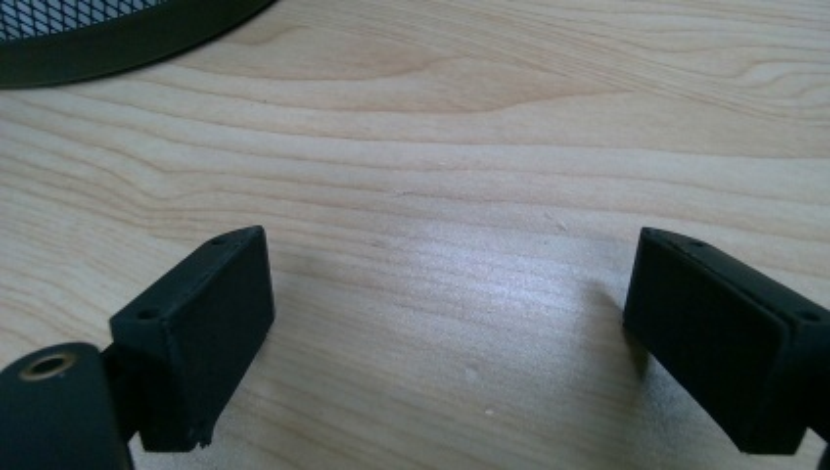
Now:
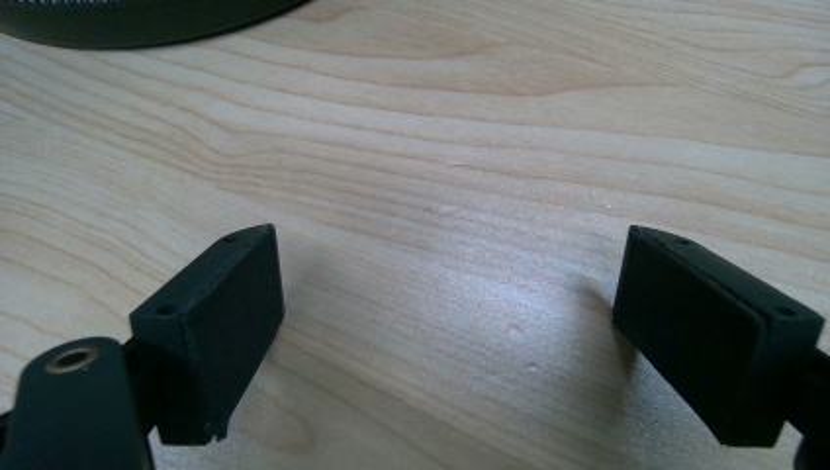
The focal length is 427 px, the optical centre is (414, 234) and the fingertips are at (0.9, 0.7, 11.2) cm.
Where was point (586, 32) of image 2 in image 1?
[536, 39]
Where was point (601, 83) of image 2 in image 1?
[553, 93]
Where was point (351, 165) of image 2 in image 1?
[293, 201]
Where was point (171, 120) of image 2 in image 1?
[99, 163]
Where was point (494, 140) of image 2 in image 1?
[443, 162]
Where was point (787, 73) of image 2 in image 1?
[739, 72]
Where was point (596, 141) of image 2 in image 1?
[549, 157]
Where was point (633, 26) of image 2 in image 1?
[583, 30]
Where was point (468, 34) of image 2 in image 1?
[414, 48]
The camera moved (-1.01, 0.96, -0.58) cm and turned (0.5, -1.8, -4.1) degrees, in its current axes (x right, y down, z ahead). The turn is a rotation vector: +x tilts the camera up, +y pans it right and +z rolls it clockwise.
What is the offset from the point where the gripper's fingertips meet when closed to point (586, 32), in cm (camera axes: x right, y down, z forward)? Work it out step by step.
Match in image 1: (536, 39)
Lens distortion: small
Without the rotation = (536, 39) rotated by (-0.5, 1.8, 4.1) degrees = (564, 51)
Shift in x = 564 - 586 = -22 px
Pixels from centre = 564 - 414 = 150 px
Depth = (focal length * move right - pixels from centre * move ahead) / shift = (427 * (-1.01) - 150 * (-0.58)) / (-22) = (-431.27 - (-87)) / (-22) = -344.27 / (-22) = 15.6 cm
Right of the camera = (x - centre x) * depth / focal length = (586 - 414) * 15.6 / 427 = 6.3 cm
Down from the camera = (y - centre y) * depth / focal length = (32 - 234) * 15.6 / 427 = -7.4 cm
Offset = (right, down, depth) - fingertips = (6.3, -7.4, 15.6) - (0.9, 0.7, 11.2) = (5.4, -8.1, 4.4) cm
Between the fingers? no
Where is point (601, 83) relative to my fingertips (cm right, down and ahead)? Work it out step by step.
Match in image 1: (553, 93)
Lens distortion: small
Without the rotation = (553, 93) rotated by (-0.5, 1.8, 4.1) degrees = (577, 106)
Shift in x = 577 - 601 = -24 px
Pixels from centre = 577 - 414 = 163 px
Depth = (focal length * move right - pixels from centre * move ahead) / shift = (427 * (-1.01) - 163 * (-0.58)) / (-24) = (-431.27 - (-94.54)) / (-24) = -336.73 / (-24) = 14.0 cm
Right of the camera = (x - centre x) * depth / focal length = (601 - 414) * 14.0 / 427 = 6.1 cm
Down from the camera = (y - centre y) * depth / focal length = (83 - 234) * 14.0 / 427 = -5.0 cm
Offset = (right, down, depth) - fingertips = (6.1, -5.0, 14.0) - (0.9, 0.7, 11.2) = (5.2, -5.7, 2.8) cm
Between the fingers? no
